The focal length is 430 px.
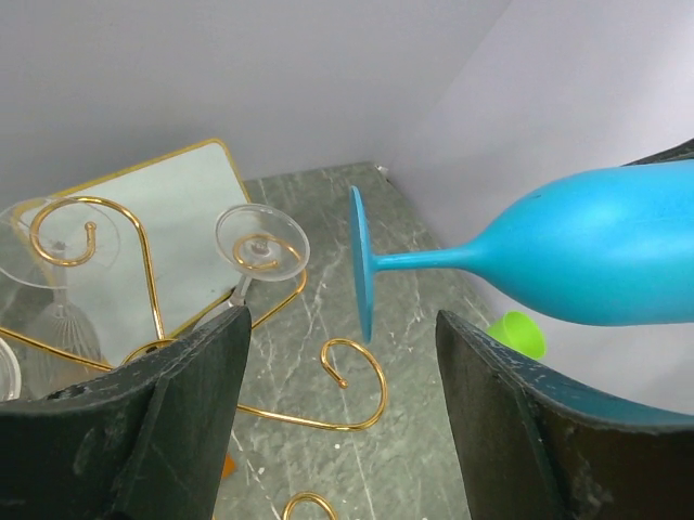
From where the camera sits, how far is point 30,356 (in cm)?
47.4

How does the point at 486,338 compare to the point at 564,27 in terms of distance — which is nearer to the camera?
the point at 486,338

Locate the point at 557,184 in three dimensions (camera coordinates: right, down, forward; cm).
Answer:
(9.8, -3.6, 19.5)

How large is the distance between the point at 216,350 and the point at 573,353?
0.90 m

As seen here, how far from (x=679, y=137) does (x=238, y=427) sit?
767 mm

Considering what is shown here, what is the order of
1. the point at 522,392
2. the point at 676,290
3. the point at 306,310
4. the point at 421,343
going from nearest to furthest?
1. the point at 522,392
2. the point at 676,290
3. the point at 306,310
4. the point at 421,343

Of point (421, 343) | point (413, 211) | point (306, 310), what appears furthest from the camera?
point (413, 211)

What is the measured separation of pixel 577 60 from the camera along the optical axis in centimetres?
70.9

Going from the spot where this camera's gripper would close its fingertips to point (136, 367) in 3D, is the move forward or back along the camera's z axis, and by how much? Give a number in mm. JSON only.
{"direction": "back", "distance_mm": 59}

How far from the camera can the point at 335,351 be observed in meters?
0.67

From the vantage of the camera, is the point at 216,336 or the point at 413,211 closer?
the point at 216,336

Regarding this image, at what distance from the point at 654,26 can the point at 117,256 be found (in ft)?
2.69

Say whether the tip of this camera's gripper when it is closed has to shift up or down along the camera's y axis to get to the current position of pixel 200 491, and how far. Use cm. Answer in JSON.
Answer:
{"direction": "down", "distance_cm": 3.5}

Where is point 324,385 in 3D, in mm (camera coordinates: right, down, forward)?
(-31, 182, 632)

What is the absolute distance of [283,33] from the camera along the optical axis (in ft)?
1.87

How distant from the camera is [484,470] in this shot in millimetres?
95

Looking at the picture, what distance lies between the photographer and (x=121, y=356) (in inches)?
19.42

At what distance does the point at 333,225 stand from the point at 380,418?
375mm

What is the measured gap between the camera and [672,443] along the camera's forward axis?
0.04 meters

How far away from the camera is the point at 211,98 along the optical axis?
59.2 centimetres

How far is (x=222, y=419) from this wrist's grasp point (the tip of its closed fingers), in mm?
54

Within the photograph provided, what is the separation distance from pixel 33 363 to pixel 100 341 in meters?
0.08

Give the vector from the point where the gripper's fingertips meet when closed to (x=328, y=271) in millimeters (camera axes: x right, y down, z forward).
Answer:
(-33, -4, 614)

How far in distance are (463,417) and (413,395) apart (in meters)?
0.61

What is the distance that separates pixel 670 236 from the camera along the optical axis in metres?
0.17

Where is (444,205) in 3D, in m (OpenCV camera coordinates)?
(0.225, -0.132, 0.973)

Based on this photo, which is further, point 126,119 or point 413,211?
point 413,211
